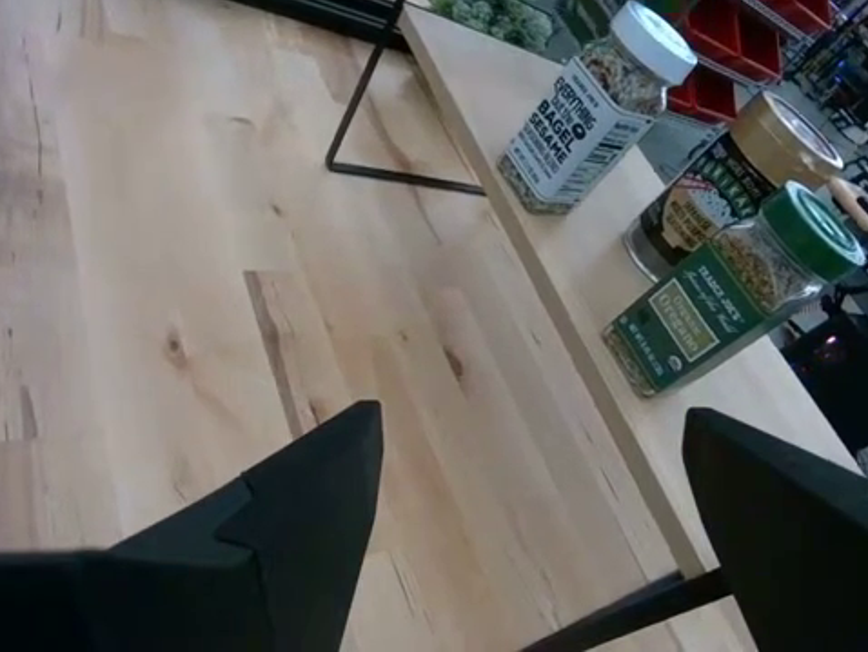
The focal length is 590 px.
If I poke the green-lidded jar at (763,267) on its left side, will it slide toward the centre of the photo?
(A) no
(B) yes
A
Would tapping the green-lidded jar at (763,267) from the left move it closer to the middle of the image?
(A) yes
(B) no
B
